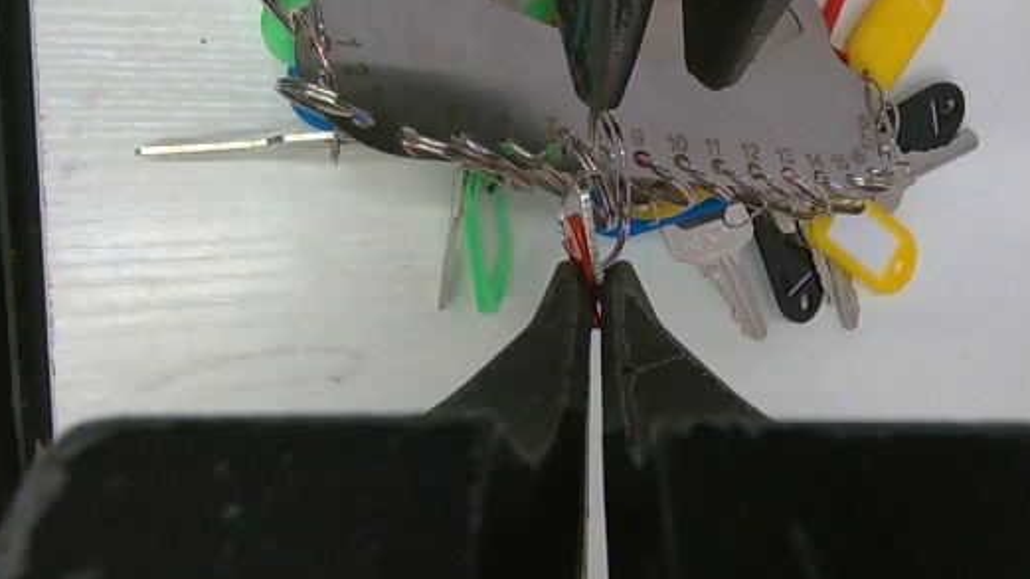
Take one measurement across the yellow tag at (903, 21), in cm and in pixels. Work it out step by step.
Physical span ≈ 1.8 cm
Opposite edges: (874, 2), (924, 34)
Apparent span = √((924 − 874)² + (34 − 2)²) = 59 px
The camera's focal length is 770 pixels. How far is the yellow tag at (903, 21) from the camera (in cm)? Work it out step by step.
Distance from the camera = focal length × physical span ÷ apparent span = 770 × 1.8 ÷ 59 = 23.5 cm
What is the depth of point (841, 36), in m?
0.23
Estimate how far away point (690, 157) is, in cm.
16.8
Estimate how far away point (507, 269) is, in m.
0.21
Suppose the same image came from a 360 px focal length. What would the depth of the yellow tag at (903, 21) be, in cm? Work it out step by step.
Distance from the camera = focal length × physical span ÷ apparent span = 360 × 1.8 ÷ 59 = 11.0 cm
